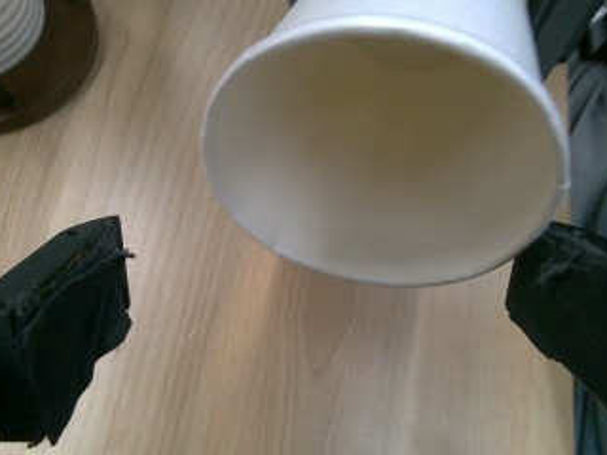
Between the point at (571, 65) and the point at (145, 431), the one that lies farther from the camera is the point at (571, 65).
Between the point at (348, 254) and the point at (99, 264), the one more in the foreground is the point at (99, 264).
From the viewpoint of this photo, the point at (312, 300) is 19.0 centimeters away.
The camera is separated from the point at (418, 150) by 9.8 centimeters.
